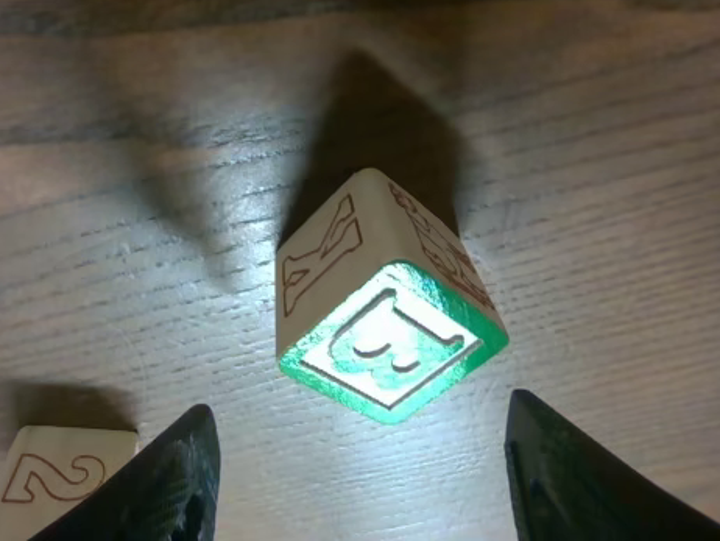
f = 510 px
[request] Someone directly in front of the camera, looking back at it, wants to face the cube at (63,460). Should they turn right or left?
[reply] right
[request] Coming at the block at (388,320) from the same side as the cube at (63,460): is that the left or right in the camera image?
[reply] left
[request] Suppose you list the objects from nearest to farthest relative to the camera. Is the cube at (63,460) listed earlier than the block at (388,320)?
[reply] no
